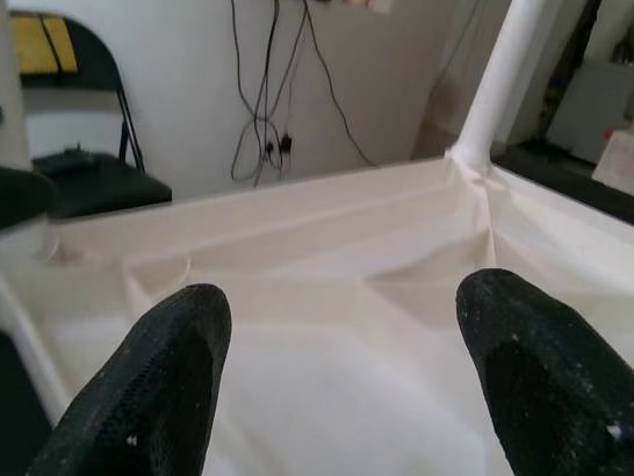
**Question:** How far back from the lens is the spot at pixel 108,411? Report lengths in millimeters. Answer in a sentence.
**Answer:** The camera is separated from the spot at pixel 108,411 by 60 millimeters.

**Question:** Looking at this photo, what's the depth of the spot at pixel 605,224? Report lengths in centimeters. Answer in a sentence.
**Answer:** The estimated depth of the spot at pixel 605,224 from the camera is 39.2 centimeters.

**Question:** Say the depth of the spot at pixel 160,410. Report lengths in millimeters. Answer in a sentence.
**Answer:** The range from the camera to the spot at pixel 160,410 is 63 millimeters.

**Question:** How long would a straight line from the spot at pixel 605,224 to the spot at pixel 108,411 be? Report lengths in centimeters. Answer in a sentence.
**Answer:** Taking depth into account, the spot at pixel 605,224 and the spot at pixel 108,411 are 42.6 centimeters apart.

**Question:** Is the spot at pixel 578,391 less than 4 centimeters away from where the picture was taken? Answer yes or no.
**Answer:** No

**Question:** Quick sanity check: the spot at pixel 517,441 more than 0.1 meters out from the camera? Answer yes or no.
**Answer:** No

